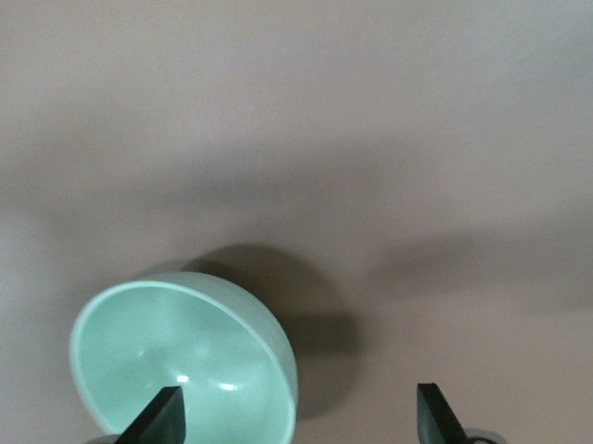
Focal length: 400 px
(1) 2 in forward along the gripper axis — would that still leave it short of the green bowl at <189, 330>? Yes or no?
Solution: Yes.
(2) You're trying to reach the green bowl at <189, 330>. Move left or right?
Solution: Left.
